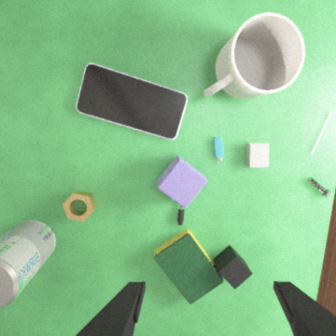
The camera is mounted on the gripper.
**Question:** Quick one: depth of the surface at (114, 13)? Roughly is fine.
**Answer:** 39 cm

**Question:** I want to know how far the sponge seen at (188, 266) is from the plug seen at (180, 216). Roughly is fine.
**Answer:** 8 cm

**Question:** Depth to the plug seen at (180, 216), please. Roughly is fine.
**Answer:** 43 cm

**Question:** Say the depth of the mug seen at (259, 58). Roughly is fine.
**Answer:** 40 cm

